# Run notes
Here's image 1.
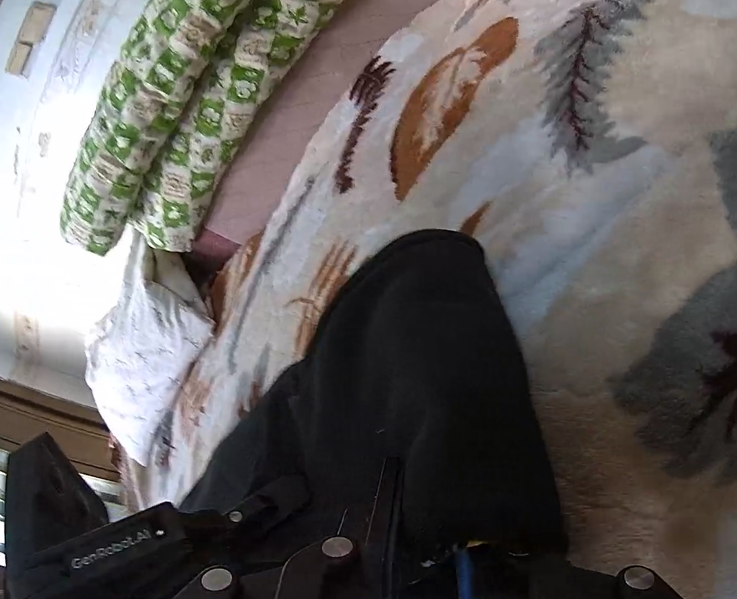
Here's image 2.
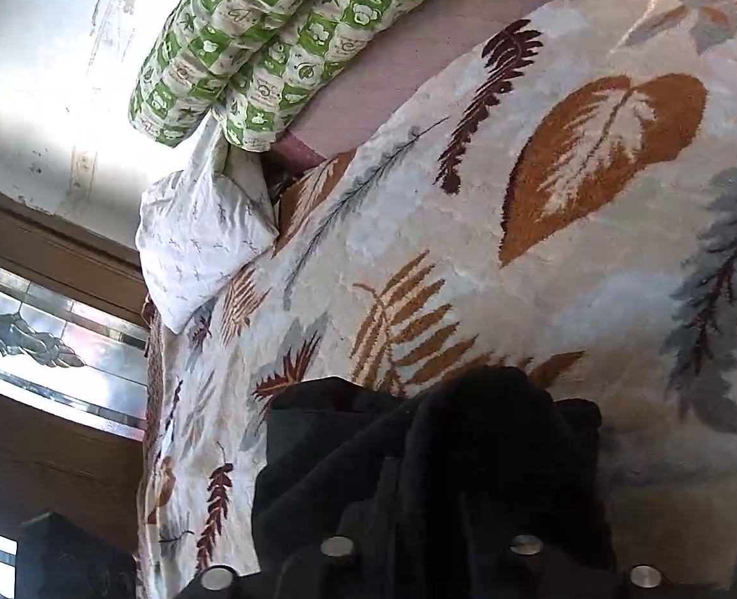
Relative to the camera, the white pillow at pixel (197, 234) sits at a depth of 567 millimeters.
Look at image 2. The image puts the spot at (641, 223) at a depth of 154 millimeters.
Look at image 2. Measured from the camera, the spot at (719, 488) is 83 millimeters away.
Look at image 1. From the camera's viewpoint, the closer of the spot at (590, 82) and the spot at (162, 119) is the spot at (590, 82).
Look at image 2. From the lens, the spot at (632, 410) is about 125 millimeters away.
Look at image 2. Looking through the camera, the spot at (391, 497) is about 92 millimeters away.
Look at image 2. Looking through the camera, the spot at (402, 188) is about 342 millimeters away.
